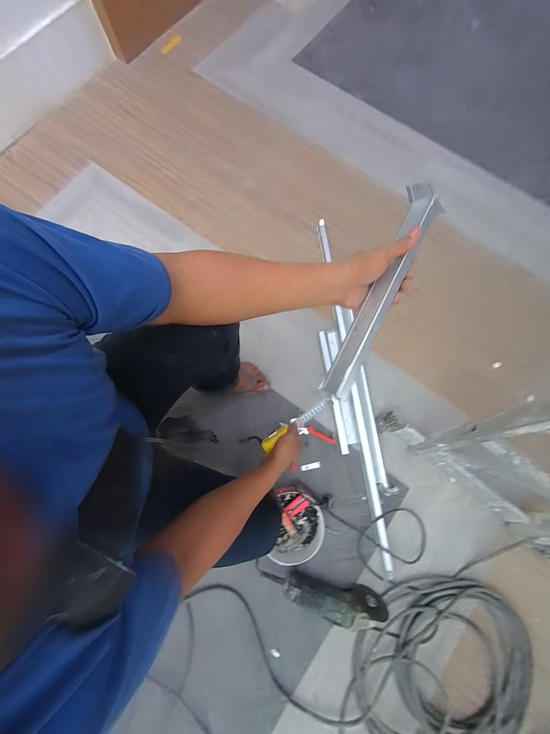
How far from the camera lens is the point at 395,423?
77.9cm

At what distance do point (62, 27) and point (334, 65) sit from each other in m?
1.042

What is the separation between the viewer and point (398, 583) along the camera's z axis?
746mm

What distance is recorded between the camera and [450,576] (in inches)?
28.84

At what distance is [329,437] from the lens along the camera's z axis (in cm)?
80.9

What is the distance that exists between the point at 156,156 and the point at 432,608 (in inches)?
67.35

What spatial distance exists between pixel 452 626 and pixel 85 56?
2275 millimetres

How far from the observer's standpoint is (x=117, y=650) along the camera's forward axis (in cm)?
21.9

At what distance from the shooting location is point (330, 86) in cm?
112.1

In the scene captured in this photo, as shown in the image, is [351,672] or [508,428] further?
[351,672]

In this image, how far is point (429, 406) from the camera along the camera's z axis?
0.843 meters

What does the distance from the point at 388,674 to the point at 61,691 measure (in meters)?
0.867

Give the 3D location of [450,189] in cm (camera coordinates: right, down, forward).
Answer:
(79.3, -79.9, 118.4)

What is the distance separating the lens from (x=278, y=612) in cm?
73.8

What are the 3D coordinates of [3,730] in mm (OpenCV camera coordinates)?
(-155, 208, 155)

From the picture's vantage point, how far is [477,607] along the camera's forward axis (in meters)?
0.715

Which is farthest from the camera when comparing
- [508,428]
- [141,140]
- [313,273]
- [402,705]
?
[141,140]

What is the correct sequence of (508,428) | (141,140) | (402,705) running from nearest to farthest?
(508,428), (402,705), (141,140)

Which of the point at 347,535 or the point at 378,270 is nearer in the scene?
the point at 378,270

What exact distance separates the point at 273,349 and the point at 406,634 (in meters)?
0.857

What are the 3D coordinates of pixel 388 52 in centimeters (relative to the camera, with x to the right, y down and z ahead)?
(50.1, -138.1, 114.5)

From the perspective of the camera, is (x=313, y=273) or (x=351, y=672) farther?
(x=351, y=672)

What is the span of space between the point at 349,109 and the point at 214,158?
662 mm
